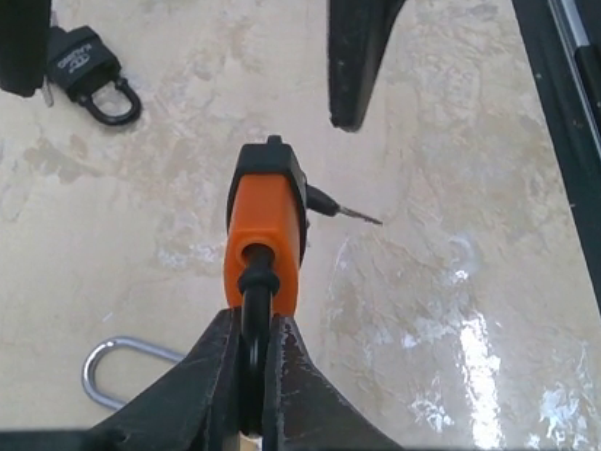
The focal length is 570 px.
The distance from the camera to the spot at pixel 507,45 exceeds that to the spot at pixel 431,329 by 11.5 centimetres.
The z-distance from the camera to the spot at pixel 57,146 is 45.7 centimetres.
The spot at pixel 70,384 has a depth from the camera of 36.1 centimetres.
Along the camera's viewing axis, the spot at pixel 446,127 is 44.2 centimetres out.
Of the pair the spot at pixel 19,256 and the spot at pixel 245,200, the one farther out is the spot at pixel 19,256.
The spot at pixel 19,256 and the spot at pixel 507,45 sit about 42.3 centimetres from each other.
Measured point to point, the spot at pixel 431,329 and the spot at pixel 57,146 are 32.4 centimetres apart.
